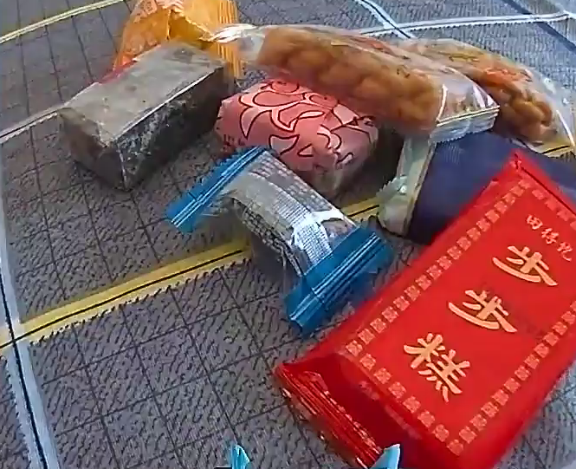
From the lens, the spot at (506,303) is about 0.14 metres away.
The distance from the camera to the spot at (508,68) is 0.21 metres.
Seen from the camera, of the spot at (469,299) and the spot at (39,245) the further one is the spot at (39,245).
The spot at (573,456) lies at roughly 0.13 metres from the camera.
